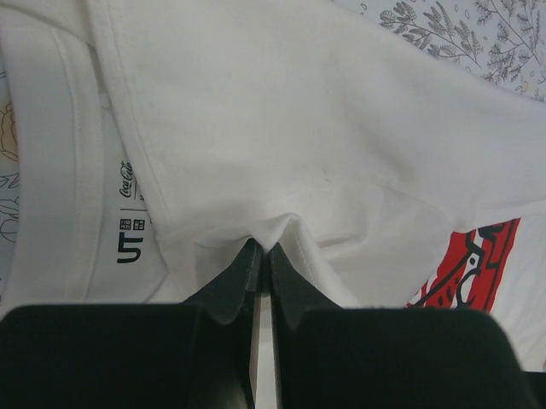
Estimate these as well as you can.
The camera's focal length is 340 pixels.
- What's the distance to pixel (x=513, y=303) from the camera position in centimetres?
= 38.6
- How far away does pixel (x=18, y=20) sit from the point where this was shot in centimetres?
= 11.8
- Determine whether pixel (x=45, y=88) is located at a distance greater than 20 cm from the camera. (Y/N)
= N
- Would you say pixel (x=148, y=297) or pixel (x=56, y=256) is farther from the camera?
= pixel (x=148, y=297)
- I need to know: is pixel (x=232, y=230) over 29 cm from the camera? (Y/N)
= N
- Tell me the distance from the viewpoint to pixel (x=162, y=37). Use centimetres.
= 14.1
